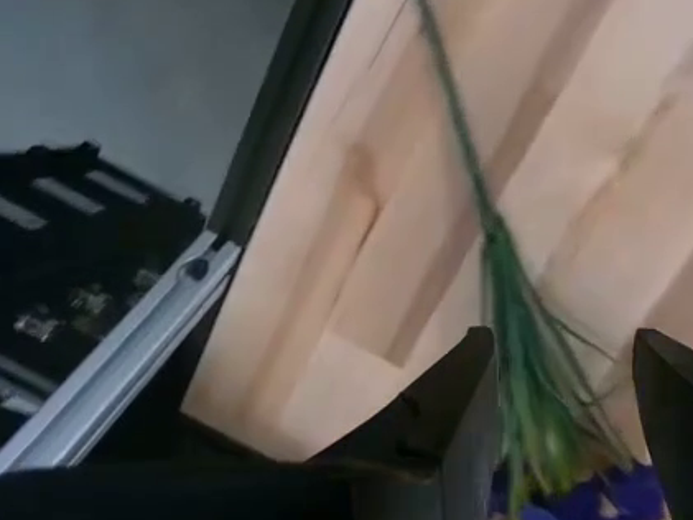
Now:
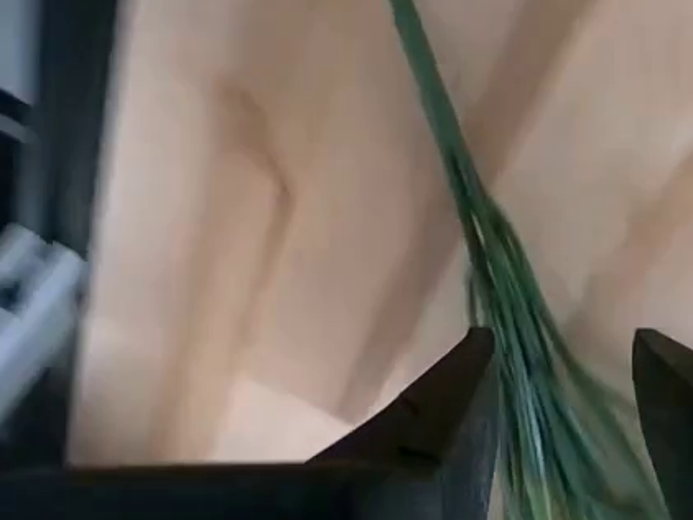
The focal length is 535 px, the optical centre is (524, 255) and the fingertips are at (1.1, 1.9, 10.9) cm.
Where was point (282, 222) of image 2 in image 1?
[372, 223]
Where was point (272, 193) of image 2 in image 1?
[369, 206]
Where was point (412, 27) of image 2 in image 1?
[459, 115]
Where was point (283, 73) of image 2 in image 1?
[387, 138]
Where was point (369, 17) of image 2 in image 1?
[436, 108]
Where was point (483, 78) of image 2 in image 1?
[494, 143]
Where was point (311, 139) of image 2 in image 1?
[398, 172]
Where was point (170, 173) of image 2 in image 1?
[311, 195]
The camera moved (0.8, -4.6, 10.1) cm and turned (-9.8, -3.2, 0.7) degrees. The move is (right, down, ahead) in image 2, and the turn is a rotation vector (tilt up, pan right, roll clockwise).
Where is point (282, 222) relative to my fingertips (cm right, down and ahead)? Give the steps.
Same point in image 1: (372, 223)
Lens distortion: small
Without the rotation = (372, 223) rotated by (9.8, 3.2, -0.7) degrees = (400, 132)
Disparity in x = 400 − 282 = 118 px
Pixels from centre = 400 − 524 = -124 px
Depth = (focal length × move right − pixels from centre × move ahead) ÷ disparity = (535 × 0.8 − (-124) × 10.1) ÷ 118 = (428 − (-1252.4)) ÷ 118 = 1680.4 ÷ 118 = 14.2 cm
Right of the camera = (x − centre x) × depth ÷ focal length = (282 − 524) × 14.2 ÷ 535 = -6.4 cm
Down from the camera = (y − centre y) × depth ÷ focal length = (222 − 255) × 14.2 ÷ 535 = -0.9 cm
From the fingertips = (right, down, depth) − fingertips = (-6.4, -0.9, 14.2) − (1.1, 1.9, 10.9) = (-7.5, -2.8, 3.3) cm
If I closed now, would that point be between the fingertips? no
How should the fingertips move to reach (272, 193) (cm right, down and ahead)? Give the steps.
Same point in image 1: (369, 206)
Lens distortion: small
Without the rotation = (369, 206) rotated by (9.8, 3.2, -0.7) degrees = (396, 115)
Disparity in x = 396 − 272 = 124 px
Pixels from centre = 396 − 524 = -128 px
Depth = (focal length × move right − pixels from centre × move ahead) ÷ disparity = (535 × 0.8 − (-128) × 10.1) ÷ 124 = (428 − (-1292.8)) ÷ 124 = 1720.8 ÷ 124 = 13.9 cm
Right of the camera = (x − centre x) × depth ÷ focal length = (272 − 524) × 13.9 ÷ 535 = -6.5 cm
Down from the camera = (y − centre y) × depth ÷ focal length = (193 − 255) × 13.9 ÷ 535 = -1.6 cm
From the fingertips = (right, down, depth) − fingertips = (-6.5, -1.6, 13.9) − (1.1, 1.9, 10.9) = (-7.6, -3.5, 3.0) cm
If I closed now, would that point be between the fingertips? no
